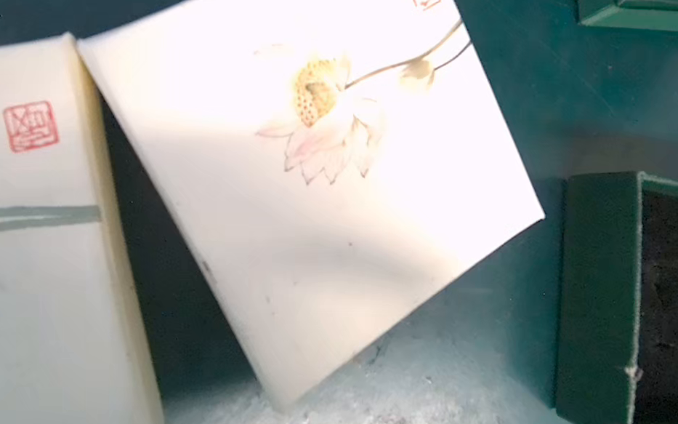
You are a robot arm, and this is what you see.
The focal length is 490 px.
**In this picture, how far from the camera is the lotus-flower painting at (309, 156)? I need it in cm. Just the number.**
11.7

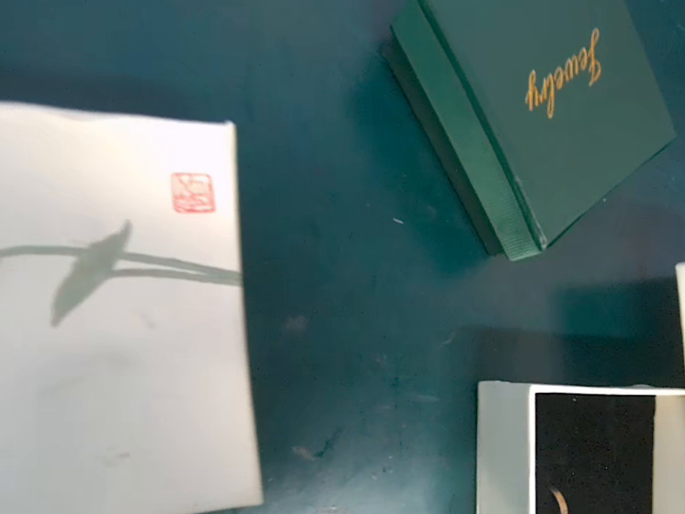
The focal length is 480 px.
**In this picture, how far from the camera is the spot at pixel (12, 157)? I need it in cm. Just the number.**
11.3

